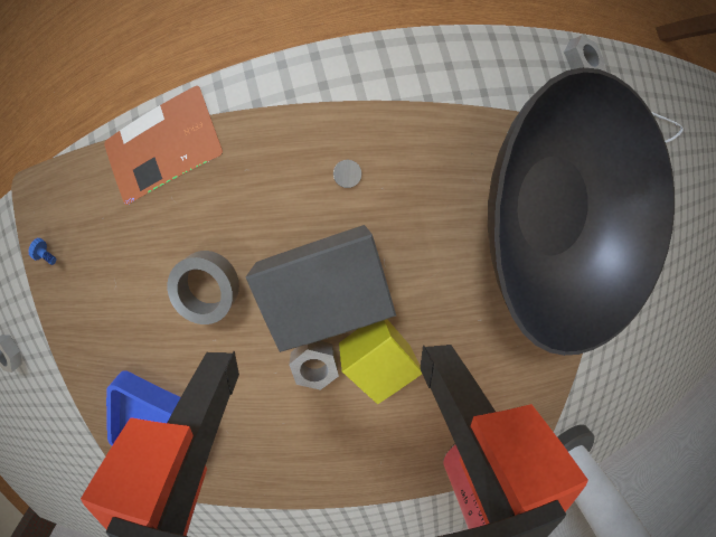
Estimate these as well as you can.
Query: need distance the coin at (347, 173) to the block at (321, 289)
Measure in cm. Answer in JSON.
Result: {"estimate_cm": 7.5}
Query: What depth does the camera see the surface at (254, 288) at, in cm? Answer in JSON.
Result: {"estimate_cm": 17.7}
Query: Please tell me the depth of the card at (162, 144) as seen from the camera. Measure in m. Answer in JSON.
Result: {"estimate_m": 0.176}
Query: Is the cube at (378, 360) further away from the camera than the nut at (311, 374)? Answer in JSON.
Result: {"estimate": false}
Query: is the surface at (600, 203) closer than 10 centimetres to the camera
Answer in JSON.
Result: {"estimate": false}
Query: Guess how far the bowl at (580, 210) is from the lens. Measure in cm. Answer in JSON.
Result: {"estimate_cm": 22.1}
